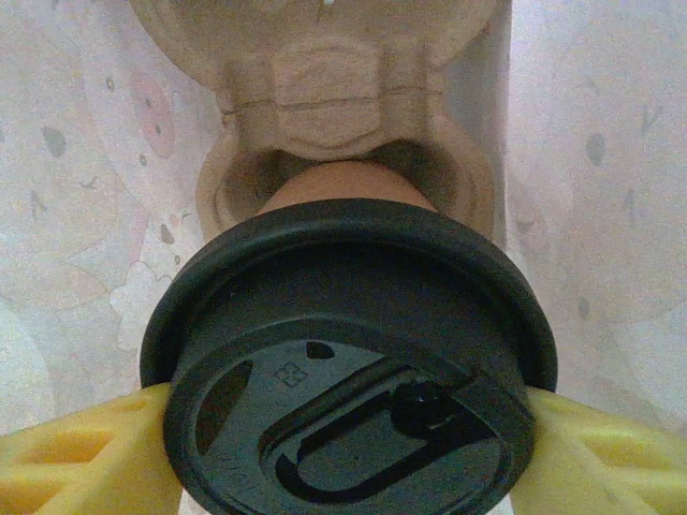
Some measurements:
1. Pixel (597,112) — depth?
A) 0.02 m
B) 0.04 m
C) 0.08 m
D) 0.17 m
D
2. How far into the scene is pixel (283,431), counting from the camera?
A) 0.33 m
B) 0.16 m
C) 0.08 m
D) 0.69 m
C
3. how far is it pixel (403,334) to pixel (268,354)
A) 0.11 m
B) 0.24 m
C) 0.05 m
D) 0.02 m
D
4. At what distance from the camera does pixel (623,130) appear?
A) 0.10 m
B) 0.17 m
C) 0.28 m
B
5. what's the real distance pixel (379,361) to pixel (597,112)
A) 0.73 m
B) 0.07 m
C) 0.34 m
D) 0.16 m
D
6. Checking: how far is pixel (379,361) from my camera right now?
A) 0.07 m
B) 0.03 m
A
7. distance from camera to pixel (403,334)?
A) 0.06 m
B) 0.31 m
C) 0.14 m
A
